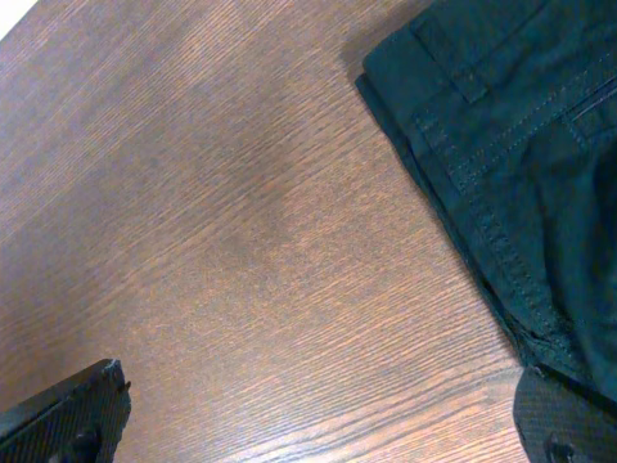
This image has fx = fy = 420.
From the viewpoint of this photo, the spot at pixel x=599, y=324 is 0.20 meters away.
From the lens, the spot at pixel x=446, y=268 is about 0.24 meters away.
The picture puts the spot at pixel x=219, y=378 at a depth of 0.30 meters.
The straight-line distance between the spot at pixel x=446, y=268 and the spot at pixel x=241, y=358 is 0.15 meters.
